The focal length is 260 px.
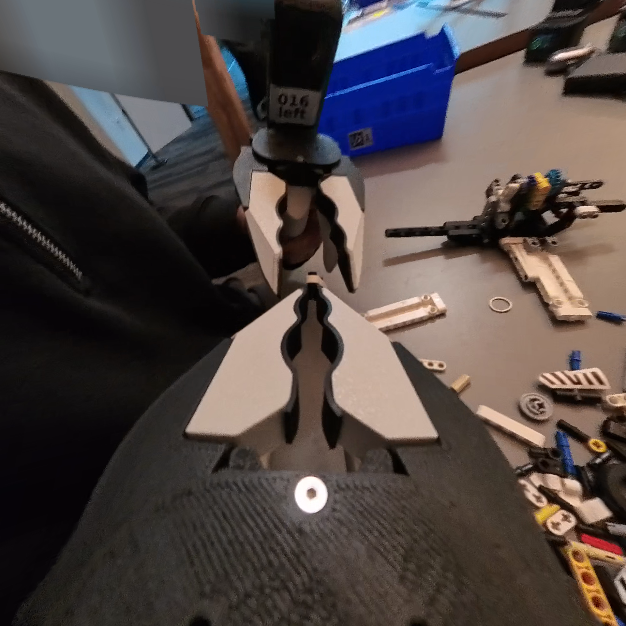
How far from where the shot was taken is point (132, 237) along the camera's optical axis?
0.212 metres

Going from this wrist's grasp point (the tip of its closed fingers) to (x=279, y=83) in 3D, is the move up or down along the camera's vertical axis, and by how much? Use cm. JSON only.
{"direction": "up", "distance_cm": 15.1}

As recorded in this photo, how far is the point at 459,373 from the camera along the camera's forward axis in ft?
0.706

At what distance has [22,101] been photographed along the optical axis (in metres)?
0.176

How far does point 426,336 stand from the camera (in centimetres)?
24.1

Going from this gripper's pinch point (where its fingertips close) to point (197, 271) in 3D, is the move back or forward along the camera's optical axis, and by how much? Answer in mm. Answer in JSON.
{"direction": "forward", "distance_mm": 112}

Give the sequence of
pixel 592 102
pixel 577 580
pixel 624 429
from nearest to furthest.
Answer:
pixel 577 580, pixel 624 429, pixel 592 102

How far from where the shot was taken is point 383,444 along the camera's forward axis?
6.3 cm

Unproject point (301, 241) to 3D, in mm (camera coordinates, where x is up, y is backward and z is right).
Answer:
(70, -257, -11)

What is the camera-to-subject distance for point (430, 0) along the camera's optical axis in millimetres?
994

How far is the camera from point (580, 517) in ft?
0.486

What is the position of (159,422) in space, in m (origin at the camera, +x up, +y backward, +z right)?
(-0.028, -0.067, -0.039)

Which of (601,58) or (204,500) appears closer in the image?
(204,500)

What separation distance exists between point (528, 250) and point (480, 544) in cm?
28.9

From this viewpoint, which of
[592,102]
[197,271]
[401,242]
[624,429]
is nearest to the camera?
[624,429]

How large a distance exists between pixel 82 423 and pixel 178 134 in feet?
17.030

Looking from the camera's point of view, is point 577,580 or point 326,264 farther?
point 326,264

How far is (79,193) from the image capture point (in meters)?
0.182

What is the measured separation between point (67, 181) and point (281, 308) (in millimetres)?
186

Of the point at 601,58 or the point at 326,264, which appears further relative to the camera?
the point at 601,58

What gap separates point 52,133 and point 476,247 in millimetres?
376

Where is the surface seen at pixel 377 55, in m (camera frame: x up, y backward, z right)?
(0.501, -0.511, 0.125)

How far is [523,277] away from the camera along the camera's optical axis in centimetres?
24.3

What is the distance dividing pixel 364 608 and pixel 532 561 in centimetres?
3.1

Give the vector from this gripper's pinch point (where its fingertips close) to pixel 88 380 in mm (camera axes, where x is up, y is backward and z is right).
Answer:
(-54, -2, -132)

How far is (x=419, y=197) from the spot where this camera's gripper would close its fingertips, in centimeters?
29.6

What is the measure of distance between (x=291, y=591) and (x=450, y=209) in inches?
15.10
